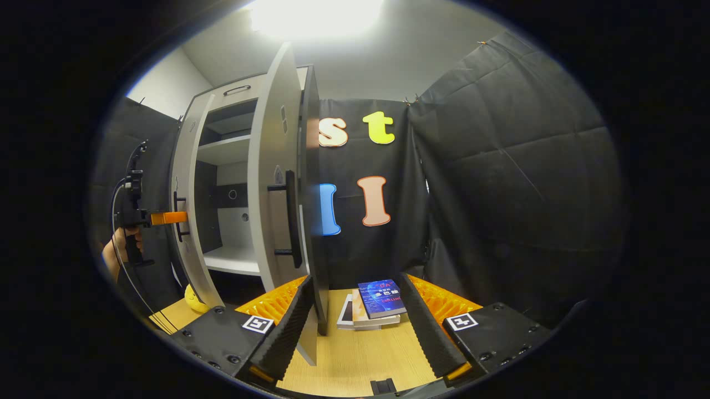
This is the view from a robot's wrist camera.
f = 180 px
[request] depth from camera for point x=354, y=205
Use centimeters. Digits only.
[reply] 54.9
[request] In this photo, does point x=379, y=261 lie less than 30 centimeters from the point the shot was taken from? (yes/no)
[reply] No
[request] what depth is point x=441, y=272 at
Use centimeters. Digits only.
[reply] 45.9
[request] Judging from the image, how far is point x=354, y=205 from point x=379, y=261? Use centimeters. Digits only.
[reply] 22.1
